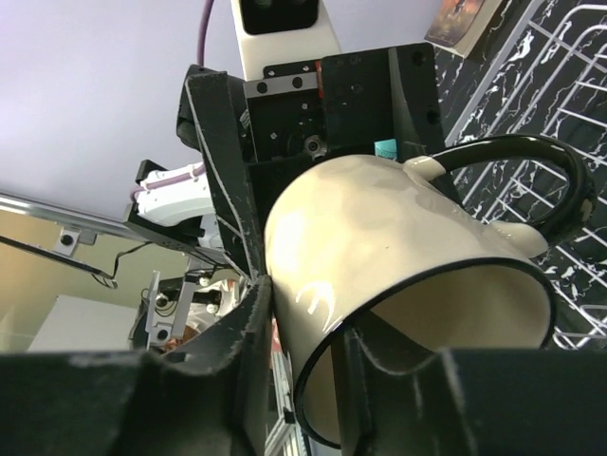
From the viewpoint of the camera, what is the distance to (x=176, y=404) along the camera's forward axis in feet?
0.156

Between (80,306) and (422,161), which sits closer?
(422,161)

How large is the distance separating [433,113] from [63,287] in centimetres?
290.1

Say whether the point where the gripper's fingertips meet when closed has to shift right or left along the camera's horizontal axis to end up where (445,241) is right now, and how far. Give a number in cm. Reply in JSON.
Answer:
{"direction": "right", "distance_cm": 4.1}

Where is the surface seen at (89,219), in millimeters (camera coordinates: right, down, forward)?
(-481, -27, 814)

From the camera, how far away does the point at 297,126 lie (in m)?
0.221

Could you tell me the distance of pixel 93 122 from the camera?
2.371 ft

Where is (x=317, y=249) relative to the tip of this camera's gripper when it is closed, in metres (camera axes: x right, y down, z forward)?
(0.005, -0.014, -0.029)

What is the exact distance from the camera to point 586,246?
14.67 inches

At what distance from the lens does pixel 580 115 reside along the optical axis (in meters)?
0.415

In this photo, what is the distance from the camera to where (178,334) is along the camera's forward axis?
884 mm

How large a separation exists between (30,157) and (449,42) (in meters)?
0.830

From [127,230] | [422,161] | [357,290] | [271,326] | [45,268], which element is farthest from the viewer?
[45,268]

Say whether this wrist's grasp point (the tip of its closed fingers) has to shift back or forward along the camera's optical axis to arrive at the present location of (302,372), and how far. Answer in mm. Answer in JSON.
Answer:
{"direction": "back", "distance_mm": 44}

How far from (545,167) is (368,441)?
1.548 ft

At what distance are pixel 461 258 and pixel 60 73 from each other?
31.89 inches

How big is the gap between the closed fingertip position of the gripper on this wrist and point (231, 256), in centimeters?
7.5

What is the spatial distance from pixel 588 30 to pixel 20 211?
1.012m

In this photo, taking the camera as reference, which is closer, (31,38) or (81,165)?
(31,38)

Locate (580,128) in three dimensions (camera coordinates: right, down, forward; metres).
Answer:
(0.306, -0.116, 0.411)

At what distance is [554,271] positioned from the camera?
396 mm

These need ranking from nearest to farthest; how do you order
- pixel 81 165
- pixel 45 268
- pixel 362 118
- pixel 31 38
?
pixel 362 118 → pixel 31 38 → pixel 81 165 → pixel 45 268

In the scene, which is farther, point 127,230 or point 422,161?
point 127,230

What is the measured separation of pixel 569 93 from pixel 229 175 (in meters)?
0.453

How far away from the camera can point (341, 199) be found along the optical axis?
12.8 cm

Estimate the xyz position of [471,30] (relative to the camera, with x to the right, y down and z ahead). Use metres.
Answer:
(0.270, -0.330, 0.603)

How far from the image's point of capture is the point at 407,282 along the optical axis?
0.096 metres
